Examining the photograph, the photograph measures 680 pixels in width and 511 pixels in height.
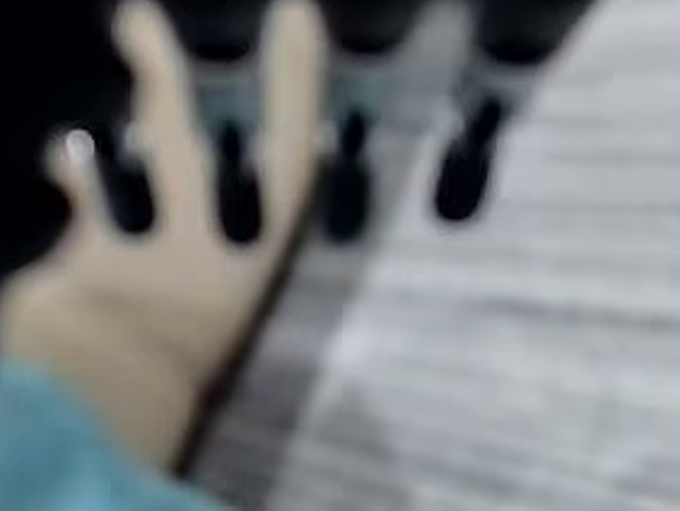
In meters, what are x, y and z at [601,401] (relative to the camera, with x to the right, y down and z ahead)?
(0.135, 0.076, 0.395)

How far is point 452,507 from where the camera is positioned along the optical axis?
41.1 centimetres

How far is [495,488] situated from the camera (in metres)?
0.402

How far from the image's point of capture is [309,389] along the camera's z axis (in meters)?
0.517

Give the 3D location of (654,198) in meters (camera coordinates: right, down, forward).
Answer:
(0.173, -0.030, 0.438)

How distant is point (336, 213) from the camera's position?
152 mm

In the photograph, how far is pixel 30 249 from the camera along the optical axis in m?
0.074

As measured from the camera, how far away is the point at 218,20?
0.340ft

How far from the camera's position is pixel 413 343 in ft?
1.595

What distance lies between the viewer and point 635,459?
37.0 centimetres

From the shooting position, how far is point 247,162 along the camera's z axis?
0.146m

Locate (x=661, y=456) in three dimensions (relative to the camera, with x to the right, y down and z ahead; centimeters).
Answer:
(15.4, 9.7, 36.3)
